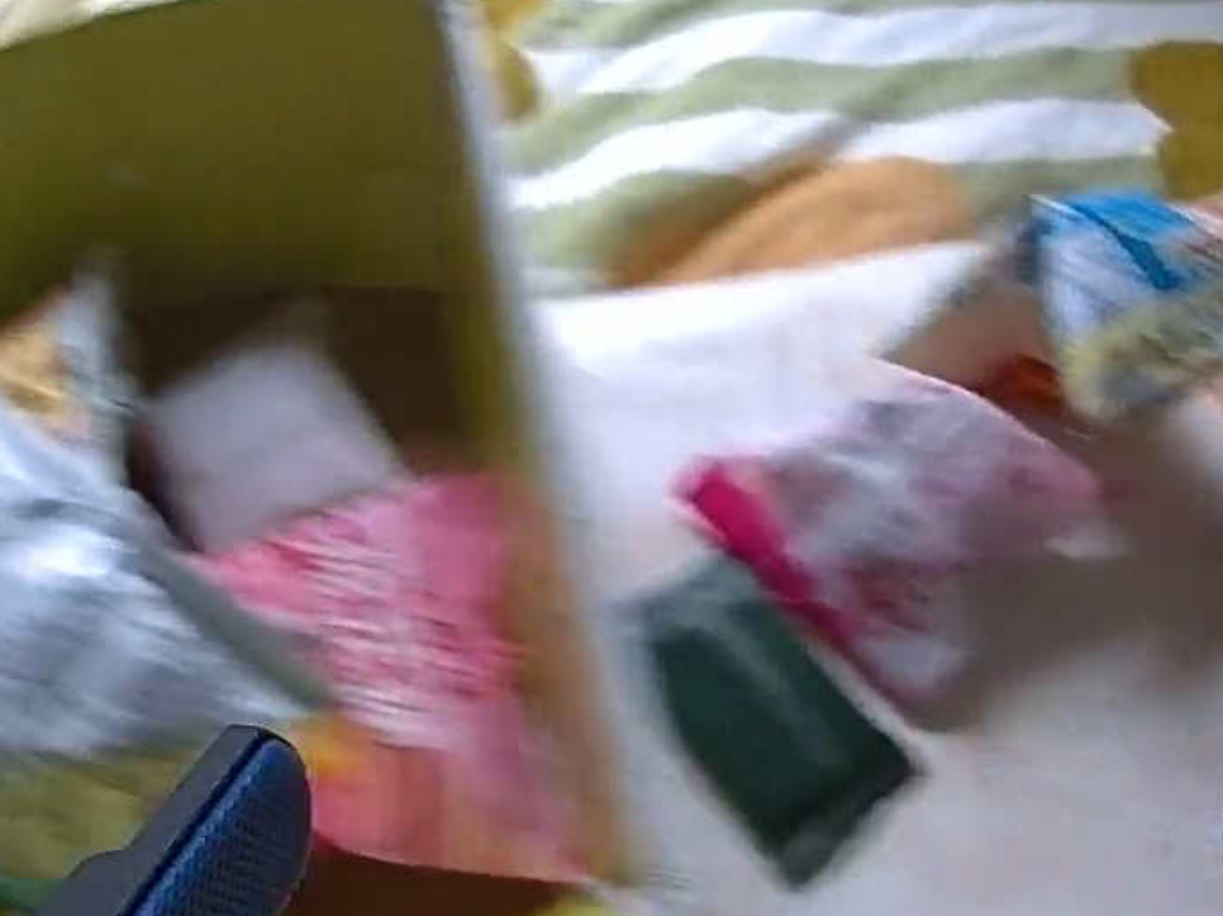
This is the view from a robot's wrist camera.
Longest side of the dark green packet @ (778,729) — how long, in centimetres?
My estimate is 9.6 centimetres.
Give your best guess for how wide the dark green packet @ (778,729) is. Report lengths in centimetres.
Maybe 4.9 centimetres.
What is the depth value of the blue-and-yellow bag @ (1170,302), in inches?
Estimated at 13.1 inches.
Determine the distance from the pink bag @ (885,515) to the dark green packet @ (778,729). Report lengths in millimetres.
Just about 70 millimetres.
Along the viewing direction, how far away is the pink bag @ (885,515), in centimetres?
Close to 32.2 centimetres.
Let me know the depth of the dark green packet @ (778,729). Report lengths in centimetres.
Around 30.9 centimetres.
